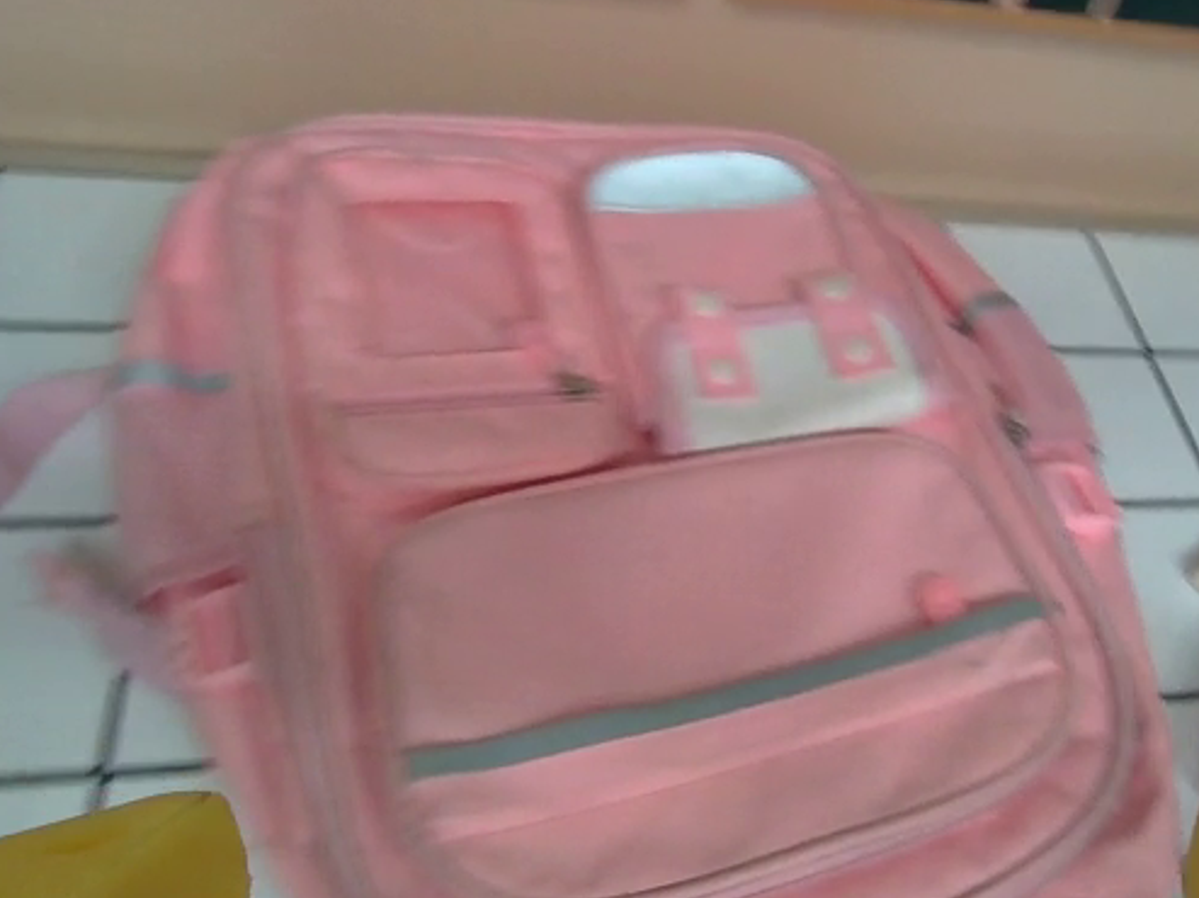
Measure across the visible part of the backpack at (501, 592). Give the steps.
Real size ≈ 41.0 cm
Edges: (49, 592), (1132, 592)
Size in the image = 1132 - 49 = 1083 px
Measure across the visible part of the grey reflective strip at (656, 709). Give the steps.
Real size ≈ 21.6 cm
Edges: (409, 771), (1045, 612)
Size in the image = √((1045 - 409)² + (771 - 612)²) = 656 px
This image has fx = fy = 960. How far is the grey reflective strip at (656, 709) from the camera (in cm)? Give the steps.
Depth = focal length · real size / size in the image = 960 · 21.6 / 656 = 31.6 cm
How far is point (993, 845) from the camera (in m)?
0.289
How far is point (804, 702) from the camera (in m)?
0.308
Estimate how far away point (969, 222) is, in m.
0.577
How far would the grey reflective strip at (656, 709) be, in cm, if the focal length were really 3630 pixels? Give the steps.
Depth = focal length · real size / size in the image = 3630 · 21.6 / 656 = 119.5 cm
